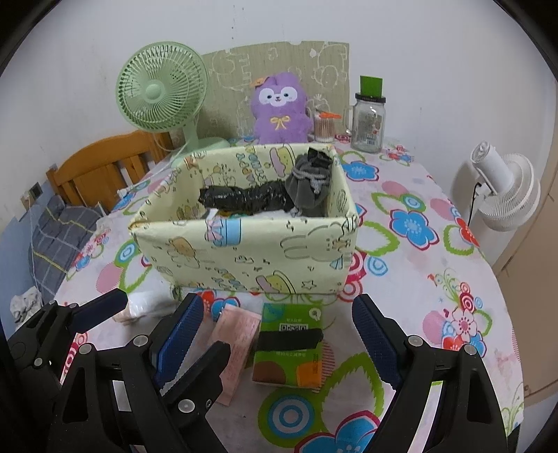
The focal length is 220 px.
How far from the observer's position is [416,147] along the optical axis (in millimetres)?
529

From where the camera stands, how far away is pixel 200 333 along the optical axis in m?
0.189

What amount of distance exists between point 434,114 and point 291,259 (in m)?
0.667

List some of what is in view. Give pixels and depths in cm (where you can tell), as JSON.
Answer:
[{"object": "pink pack", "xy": [237, 345], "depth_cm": 16.9}, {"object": "purple plush", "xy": [279, 115], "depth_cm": 42.7}, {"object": "pale yellow cartoon-print fabric box", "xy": [244, 254], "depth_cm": 16.5}, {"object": "green tissue pack", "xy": [289, 348], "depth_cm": 15.1}, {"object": "white fan", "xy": [502, 192]}, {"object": "glass jar", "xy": [368, 122]}]

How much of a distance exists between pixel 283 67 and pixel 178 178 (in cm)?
44.7

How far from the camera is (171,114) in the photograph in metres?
0.352

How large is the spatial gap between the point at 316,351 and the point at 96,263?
0.363 metres

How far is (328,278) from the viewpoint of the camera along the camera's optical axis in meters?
0.183

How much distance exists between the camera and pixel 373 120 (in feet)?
1.278

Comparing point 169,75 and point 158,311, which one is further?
point 169,75

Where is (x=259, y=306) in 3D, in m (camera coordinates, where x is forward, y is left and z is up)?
(0.205, 0.017, -0.067)

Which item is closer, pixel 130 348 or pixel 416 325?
pixel 130 348

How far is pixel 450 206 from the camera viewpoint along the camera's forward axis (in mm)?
293

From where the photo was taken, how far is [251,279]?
0.625 ft

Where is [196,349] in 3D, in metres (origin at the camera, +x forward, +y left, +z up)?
(0.175, 0.077, -0.106)

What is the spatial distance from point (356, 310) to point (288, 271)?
80 millimetres

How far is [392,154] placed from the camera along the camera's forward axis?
440mm

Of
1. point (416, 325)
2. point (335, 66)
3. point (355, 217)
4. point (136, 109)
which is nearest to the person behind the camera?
point (355, 217)
